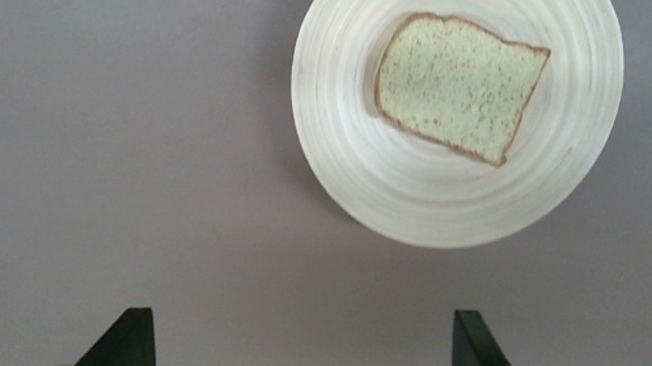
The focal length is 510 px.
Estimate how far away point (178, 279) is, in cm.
50.8
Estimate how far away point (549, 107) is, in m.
0.48
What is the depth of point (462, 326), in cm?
14.1
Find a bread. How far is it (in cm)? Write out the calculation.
Position in the image: (454, 84)
Edge pixels: (383, 53), (523, 108)
Apparent size = sqrt((523 - 383)^2 + (108 - 53)^2) = 150 px
Physical size ≈ 14.2 cm
Depth = focal length * physical size / apparent size = 510 * 14.2 / 150 = 48.3 cm
